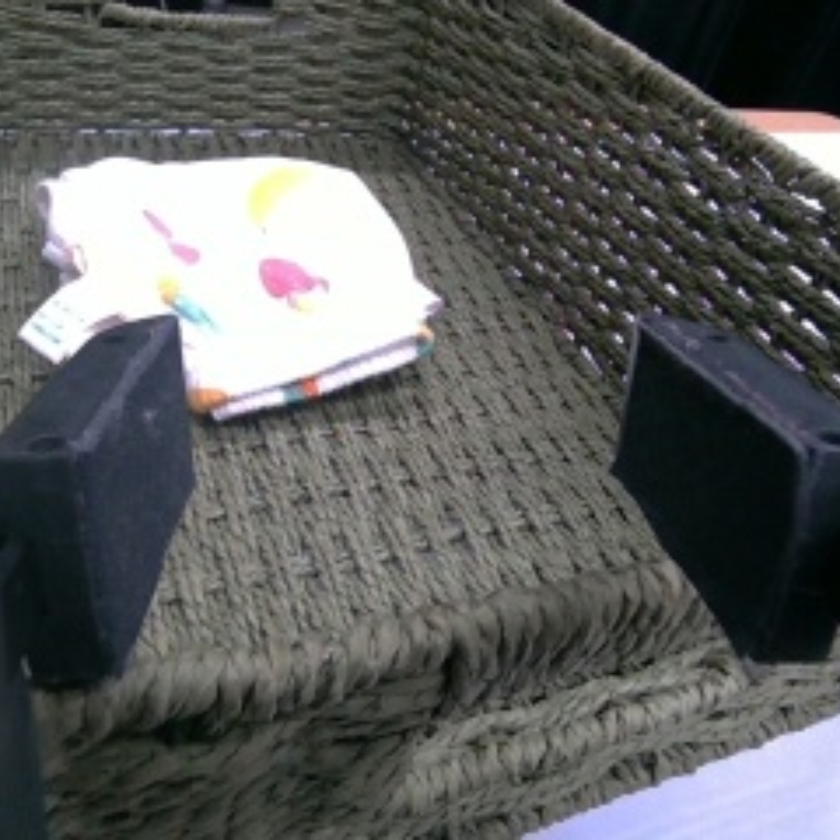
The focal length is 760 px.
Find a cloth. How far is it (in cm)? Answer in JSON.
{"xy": [250, 243], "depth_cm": 31.8}
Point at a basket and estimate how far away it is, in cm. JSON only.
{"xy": [435, 663], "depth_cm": 9.2}
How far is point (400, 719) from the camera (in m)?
0.10
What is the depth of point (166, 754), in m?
0.09
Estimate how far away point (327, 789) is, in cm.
11.7
